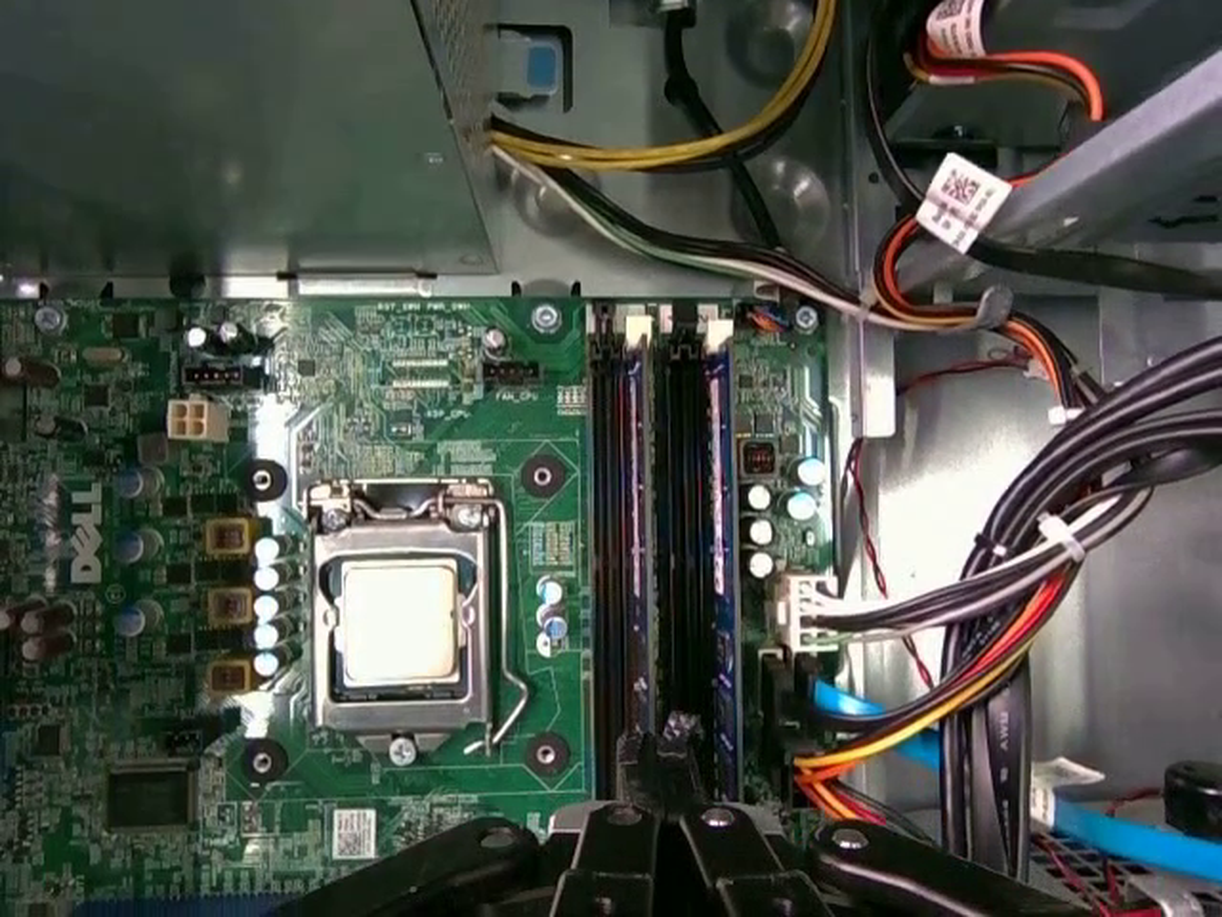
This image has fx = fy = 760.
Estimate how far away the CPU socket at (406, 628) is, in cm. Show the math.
True span ≈ 6.7 cm
Endpoints: (406, 480), (406, 734)
Apparent span = 734 − 480 = 254 px
Distance from the camera = focal length × true span / apparent span = 760 × 6.7 / 254 = 20.0 cm
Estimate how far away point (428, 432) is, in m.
0.207
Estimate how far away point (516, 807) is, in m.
0.203
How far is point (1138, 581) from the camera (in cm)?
23.5
